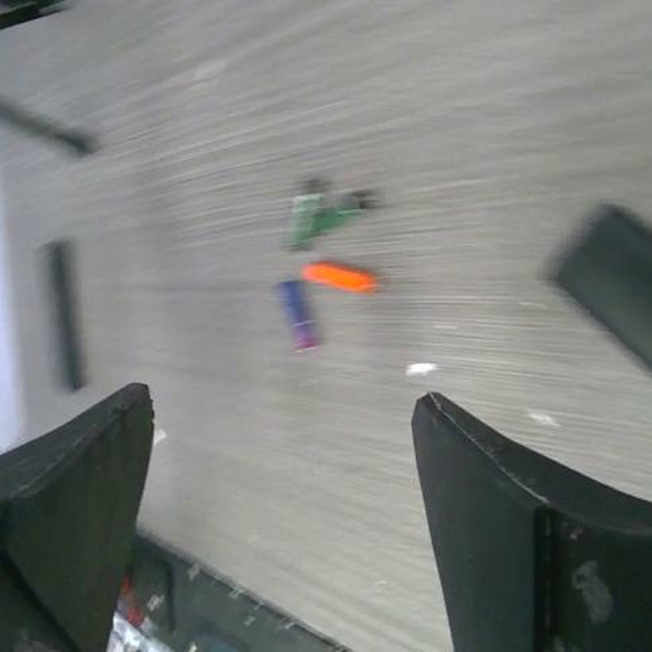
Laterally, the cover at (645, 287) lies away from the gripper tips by 14.0 centimetres right.
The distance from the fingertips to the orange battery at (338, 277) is 19.5 centimetres.
